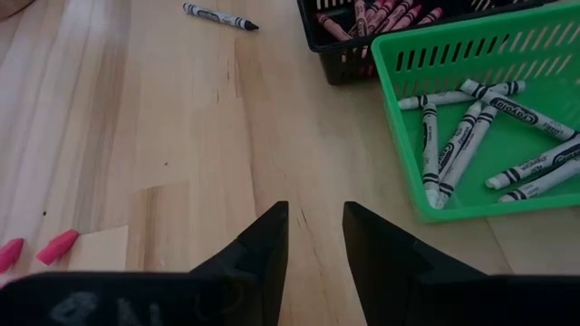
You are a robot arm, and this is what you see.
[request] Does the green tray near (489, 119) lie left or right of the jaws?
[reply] right
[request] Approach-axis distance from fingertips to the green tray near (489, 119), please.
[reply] 0.094m
